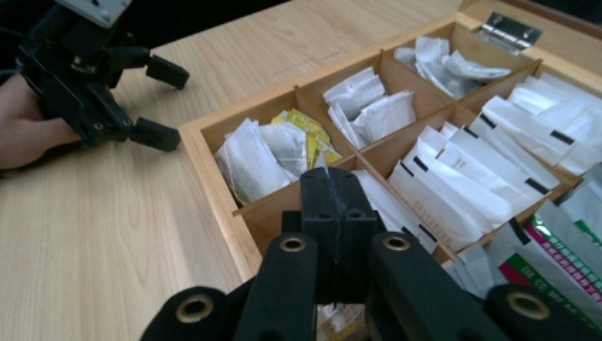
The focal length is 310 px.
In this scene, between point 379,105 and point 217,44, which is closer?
point 379,105

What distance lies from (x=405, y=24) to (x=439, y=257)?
0.331 meters

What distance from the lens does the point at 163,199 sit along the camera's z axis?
251 mm

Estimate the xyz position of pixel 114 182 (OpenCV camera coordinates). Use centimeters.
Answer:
(-16.2, 1.0, 26.8)

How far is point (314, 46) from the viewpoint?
1.190ft

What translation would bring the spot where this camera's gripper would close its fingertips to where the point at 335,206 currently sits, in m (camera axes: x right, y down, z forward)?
(0.001, 0.002, -0.023)

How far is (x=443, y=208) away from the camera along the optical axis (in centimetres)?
13.8

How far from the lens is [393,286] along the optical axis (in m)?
0.060

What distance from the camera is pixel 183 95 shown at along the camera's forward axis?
13.10 inches

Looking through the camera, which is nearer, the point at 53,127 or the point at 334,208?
the point at 334,208

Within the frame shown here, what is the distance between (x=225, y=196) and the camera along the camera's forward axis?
156 mm

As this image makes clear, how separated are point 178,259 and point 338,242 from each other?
0.173 m

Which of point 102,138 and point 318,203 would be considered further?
point 102,138

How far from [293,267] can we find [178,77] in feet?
1.038

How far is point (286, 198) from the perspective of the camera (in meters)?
0.158

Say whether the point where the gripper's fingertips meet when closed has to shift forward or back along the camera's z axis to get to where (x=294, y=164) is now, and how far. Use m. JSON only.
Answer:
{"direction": "forward", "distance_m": 0.068}

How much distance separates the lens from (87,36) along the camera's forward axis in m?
0.218

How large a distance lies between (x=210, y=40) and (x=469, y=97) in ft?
1.090

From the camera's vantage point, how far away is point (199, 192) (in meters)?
0.252

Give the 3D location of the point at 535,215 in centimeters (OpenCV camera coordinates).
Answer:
(10.3, 1.9, 13.3)

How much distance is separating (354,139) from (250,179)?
0.063m

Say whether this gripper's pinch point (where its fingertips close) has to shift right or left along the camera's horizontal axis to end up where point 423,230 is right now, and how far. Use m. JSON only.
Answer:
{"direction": "right", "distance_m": 0.045}

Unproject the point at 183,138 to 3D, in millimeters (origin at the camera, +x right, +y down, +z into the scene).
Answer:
(-70, -20, 185)

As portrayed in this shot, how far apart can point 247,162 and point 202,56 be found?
25.9 cm

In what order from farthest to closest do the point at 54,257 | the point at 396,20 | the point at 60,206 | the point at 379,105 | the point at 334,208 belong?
the point at 396,20 > the point at 60,206 > the point at 54,257 > the point at 379,105 > the point at 334,208

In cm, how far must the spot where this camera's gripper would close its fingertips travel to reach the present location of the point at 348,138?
7.2

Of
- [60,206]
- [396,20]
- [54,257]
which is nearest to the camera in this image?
[54,257]
